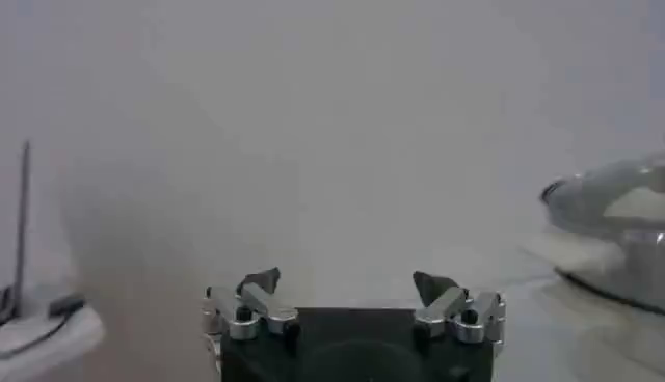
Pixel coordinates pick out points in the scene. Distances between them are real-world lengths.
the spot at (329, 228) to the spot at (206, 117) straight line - 26 cm.
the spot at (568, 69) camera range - 57 cm.
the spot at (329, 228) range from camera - 57 cm.
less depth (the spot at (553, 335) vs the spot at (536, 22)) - The spot at (553, 335).
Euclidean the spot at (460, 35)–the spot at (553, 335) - 47 cm.
